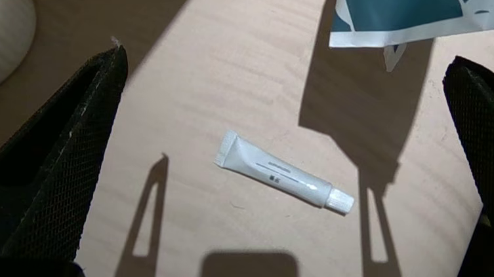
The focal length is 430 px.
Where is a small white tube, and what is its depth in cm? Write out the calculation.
Position in the image: (284, 173)
Endpoints: (219, 145), (347, 213)
Size in pixels = √((347 − 219)² + (213 − 145)²) = 145 px
Actual size ≈ 7.3 cm
Distance from the camera = focal length × actual size ÷ size in pixels = 430 × 7.3 ÷ 145 = 21.6 cm
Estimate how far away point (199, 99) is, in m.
0.240
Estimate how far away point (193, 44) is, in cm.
25.3
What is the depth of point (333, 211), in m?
0.219
